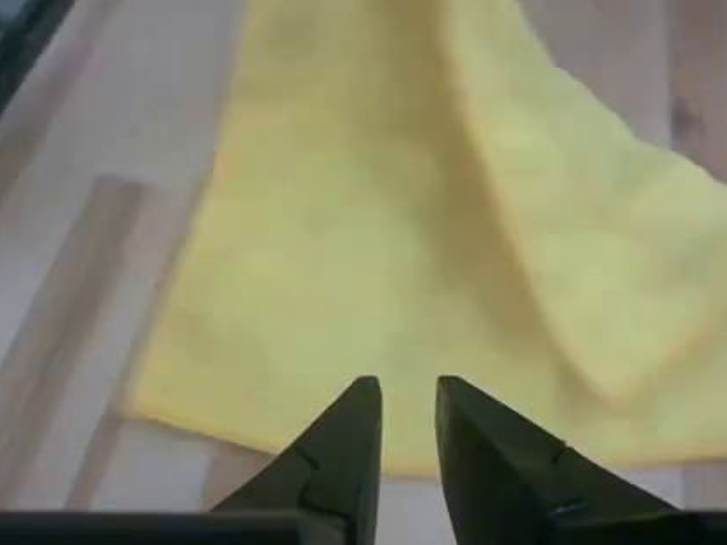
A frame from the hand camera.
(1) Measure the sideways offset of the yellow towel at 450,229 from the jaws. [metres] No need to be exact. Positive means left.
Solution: -0.03
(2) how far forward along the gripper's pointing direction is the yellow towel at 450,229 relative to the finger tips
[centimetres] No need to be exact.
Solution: 14
